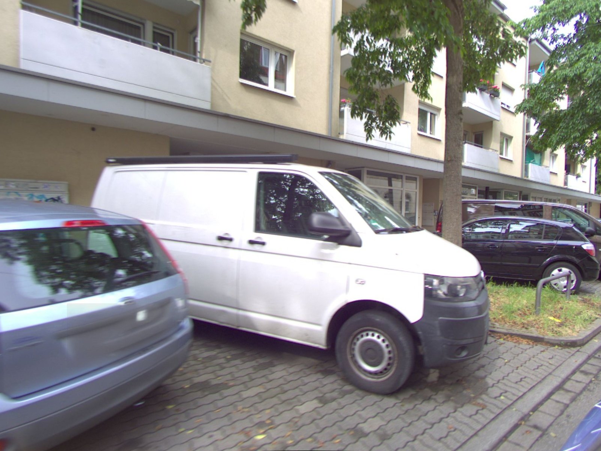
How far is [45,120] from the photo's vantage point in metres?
7.49

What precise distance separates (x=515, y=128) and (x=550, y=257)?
17997 mm

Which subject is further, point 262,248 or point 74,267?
point 262,248

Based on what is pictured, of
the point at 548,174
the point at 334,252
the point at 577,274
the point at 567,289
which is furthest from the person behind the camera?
the point at 548,174

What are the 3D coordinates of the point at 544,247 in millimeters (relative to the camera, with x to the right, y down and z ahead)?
(4799, 423, 7258)

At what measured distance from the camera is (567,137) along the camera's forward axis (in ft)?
52.9

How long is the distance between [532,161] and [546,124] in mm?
7178

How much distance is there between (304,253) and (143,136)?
684 centimetres

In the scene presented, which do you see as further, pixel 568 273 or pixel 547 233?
pixel 547 233

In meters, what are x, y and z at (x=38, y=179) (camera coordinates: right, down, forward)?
(-5.18, -0.88, 7.45)

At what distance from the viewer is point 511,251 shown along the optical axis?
8.07 m

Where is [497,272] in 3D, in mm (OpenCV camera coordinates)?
(4058, 939, 7627)

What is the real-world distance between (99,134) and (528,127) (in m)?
24.7

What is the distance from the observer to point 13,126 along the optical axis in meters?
7.17

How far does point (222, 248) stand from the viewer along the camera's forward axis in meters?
3.75

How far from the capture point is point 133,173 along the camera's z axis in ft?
14.9

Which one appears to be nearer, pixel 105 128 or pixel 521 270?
pixel 521 270

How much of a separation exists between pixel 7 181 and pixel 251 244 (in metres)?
5.95

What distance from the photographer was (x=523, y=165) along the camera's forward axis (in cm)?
2302

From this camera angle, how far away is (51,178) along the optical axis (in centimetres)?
760

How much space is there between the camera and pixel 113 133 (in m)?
8.28

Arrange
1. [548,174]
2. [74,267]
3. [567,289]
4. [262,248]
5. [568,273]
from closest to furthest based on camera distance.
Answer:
[74,267] → [262,248] → [568,273] → [567,289] → [548,174]

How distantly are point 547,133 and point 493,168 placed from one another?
10.6 ft
